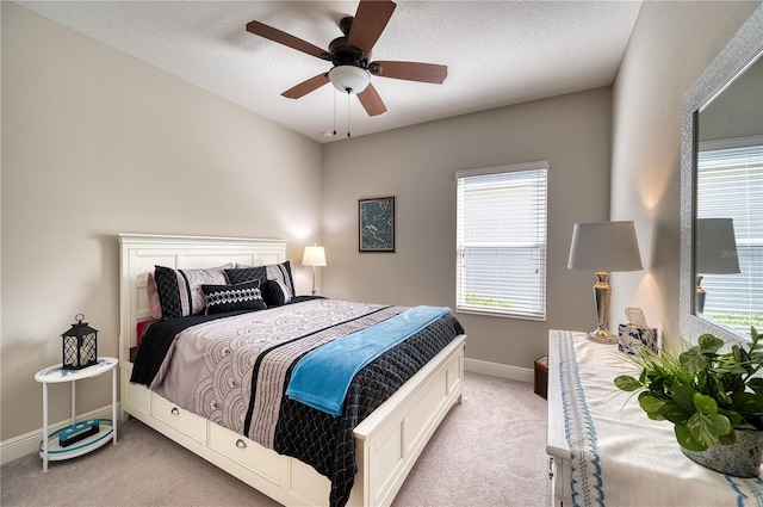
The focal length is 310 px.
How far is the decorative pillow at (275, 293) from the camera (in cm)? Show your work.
Edge pixels: (273, 280), (273, 307)
True size ≈ 26.2 cm
Size in the image = 307 − 280 = 27 px
Distance from the camera = focal length × true size ÷ size in the image = 310 × 26.2 ÷ 27 = 300.8 cm
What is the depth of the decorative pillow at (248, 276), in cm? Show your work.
Edge pixels: (225, 277), (267, 274)
True size ≈ 40.1 cm
Size in the image = √((267 − 225)² + (277 − 274)²) = 42 px
Distance from the camera = focal length × true size ÷ size in the image = 310 × 40.1 ÷ 42 = 296.0 cm
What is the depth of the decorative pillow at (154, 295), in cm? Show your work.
Edge pixels: (149, 272), (156, 319)
True size ≈ 37.7 cm
Size in the image = √((156 − 149)² + (319 − 272)²) = 48 px
Distance from the camera = focal length × true size ÷ size in the image = 310 × 37.7 ÷ 48 = 243.5 cm
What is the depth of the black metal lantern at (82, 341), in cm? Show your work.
Edge pixels: (79, 313), (79, 369)
True size ≈ 36.9 cm
Size in the image = 369 − 313 = 56 px
Distance from the camera = focal length × true size ÷ size in the image = 310 × 36.9 ÷ 56 = 204.3 cm
